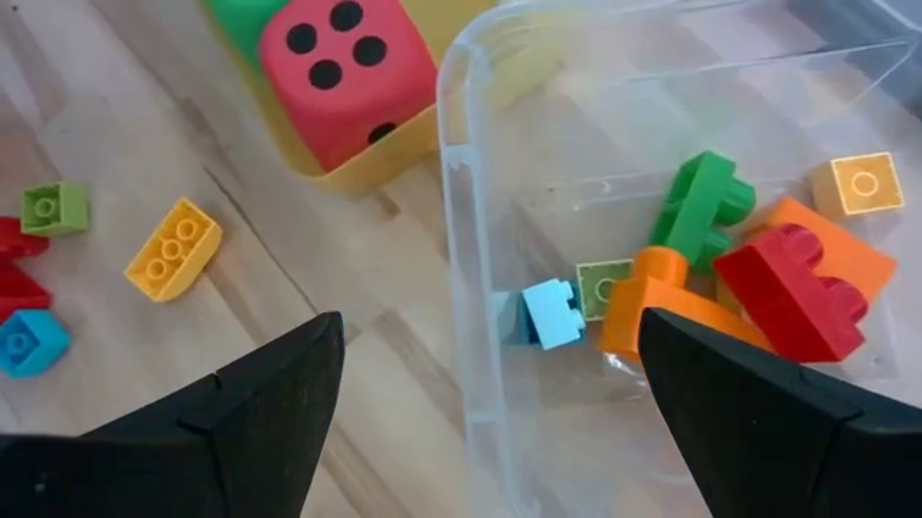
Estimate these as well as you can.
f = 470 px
### How far is the red block at column 804, row 308 beyond where the jaws currently end, along the gripper axis?
Looks like 9.3cm.

### How far is the orange block at column 654, row 287 beyond where the jaws currently end, along the gripper axis?
Looks like 11.5cm.

### How far is the lime green block at column 597, row 274 beyond where the jaws currently end, along the gripper axis?
Looks like 14.9cm.

